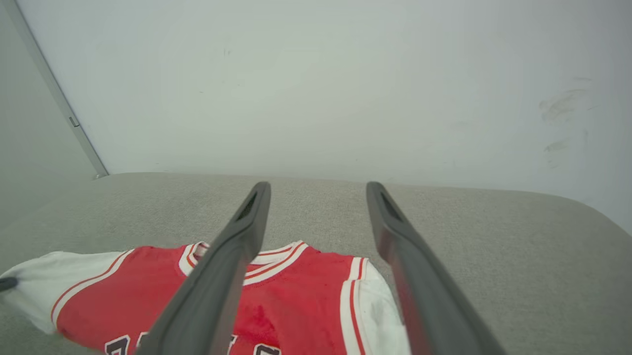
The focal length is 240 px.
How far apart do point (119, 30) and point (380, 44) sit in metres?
0.683

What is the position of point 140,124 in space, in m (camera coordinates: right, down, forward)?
(-0.559, -0.164, 0.760)

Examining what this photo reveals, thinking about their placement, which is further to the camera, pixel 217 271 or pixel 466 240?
pixel 466 240

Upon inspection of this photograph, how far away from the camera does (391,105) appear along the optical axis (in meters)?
0.552

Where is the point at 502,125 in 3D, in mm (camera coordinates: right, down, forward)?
(412, -108, 515)

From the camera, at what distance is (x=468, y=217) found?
356 mm

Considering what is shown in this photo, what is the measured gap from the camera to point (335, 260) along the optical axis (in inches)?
11.35

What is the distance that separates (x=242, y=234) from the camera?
8.1cm

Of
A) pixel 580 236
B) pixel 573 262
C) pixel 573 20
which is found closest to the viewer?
pixel 573 262

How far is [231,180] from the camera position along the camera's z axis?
0.525 metres

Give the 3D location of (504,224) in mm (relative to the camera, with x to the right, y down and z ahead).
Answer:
(275, 71, 339)

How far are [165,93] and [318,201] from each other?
1.907ft

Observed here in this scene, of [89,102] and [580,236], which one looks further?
[89,102]

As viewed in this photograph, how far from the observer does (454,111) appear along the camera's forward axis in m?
0.526

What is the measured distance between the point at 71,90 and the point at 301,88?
80.7cm

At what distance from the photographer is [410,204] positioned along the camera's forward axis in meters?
0.393

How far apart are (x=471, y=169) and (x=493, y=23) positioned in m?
0.313

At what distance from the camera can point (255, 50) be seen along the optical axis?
56.5 cm

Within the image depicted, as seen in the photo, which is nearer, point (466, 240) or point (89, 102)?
point (466, 240)

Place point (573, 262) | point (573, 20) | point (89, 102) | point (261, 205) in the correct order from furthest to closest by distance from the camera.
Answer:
point (89, 102) → point (573, 20) → point (573, 262) → point (261, 205)

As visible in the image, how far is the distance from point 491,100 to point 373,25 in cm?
29.4

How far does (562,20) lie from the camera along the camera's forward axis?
40.4cm

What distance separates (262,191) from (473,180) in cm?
64.3
